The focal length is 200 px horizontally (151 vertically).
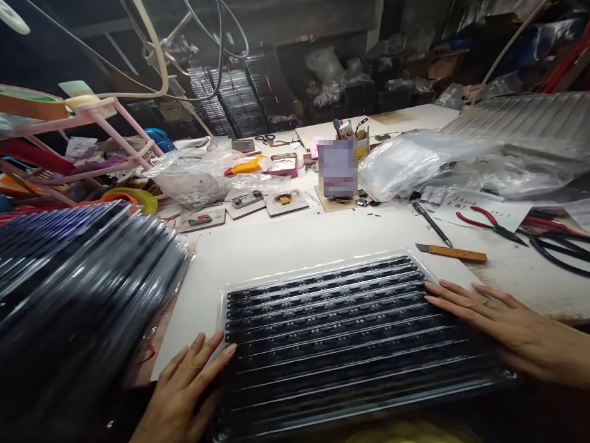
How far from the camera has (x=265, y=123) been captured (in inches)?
93.02

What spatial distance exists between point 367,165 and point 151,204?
0.638 metres

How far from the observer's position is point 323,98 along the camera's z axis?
2.064m

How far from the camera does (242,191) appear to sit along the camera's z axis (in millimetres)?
617

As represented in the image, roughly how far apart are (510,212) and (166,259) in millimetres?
675

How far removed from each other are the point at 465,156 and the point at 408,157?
0.109 m

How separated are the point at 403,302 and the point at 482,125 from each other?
20.45 inches

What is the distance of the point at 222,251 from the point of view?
433 mm

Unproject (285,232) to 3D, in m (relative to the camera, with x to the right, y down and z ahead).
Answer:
(-0.022, 0.034, 0.449)

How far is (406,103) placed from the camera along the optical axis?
2.344m

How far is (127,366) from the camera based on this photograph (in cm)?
28.9

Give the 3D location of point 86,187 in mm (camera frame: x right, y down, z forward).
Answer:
(-677, -146, 672)

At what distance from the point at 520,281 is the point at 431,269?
0.123 m

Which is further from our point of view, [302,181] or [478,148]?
[302,181]

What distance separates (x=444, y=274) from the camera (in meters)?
0.308

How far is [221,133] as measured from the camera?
2.547m

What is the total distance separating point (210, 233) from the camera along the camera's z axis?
502 mm

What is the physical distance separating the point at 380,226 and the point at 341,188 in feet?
0.478

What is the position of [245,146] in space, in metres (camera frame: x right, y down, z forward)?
(-0.222, -0.454, 0.916)
